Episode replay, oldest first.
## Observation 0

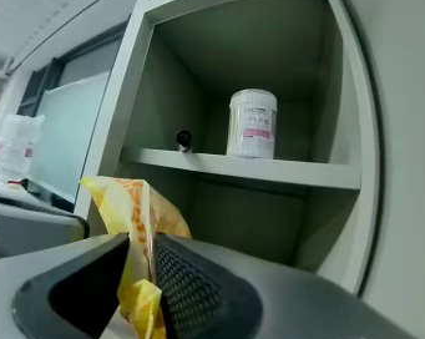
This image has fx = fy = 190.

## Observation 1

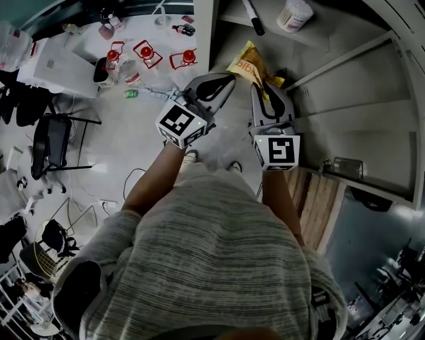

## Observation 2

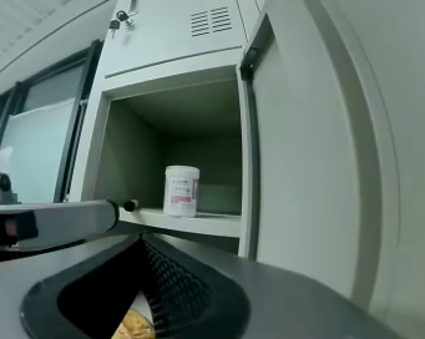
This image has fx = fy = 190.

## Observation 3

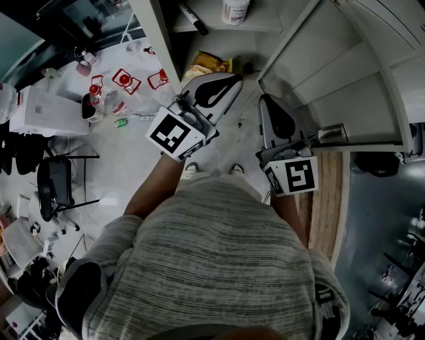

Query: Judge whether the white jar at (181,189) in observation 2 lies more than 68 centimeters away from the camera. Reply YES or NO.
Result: NO.
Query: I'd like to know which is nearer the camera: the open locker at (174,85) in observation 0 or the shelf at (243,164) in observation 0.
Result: The shelf.
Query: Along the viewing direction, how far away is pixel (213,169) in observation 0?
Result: 21.4 centimeters.
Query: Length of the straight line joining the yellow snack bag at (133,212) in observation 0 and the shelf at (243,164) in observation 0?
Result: 12.7 centimeters.
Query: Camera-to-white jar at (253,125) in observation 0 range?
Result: 20.6 centimeters.
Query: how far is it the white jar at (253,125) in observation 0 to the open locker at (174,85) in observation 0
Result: 24.8 centimeters.
